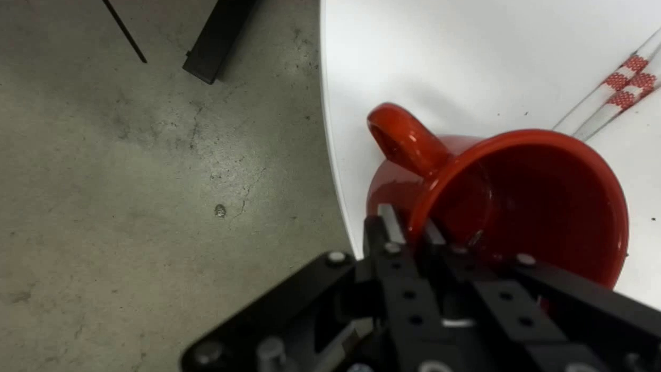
Query: What's the camera depth reading for the point at (50, 199), in inches? Return JSON.
Result: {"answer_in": 39.0}
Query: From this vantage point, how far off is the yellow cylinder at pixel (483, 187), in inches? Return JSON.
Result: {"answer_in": null}
Query: Find the red mug. Give the pixel, then the depth in inches. Return JSON.
Result: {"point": [498, 196], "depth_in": 8.4}
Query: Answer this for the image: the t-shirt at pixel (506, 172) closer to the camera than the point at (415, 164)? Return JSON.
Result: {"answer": null}
